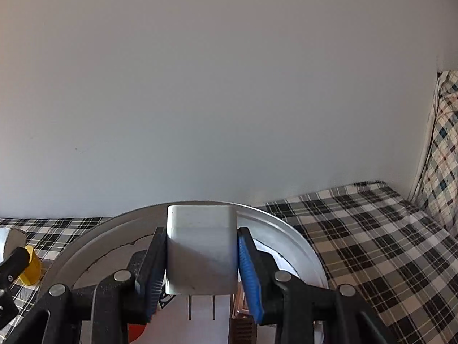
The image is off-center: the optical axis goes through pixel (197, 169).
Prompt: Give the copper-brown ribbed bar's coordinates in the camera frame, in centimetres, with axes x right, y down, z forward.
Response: (3.6, 13.4, 14.4)

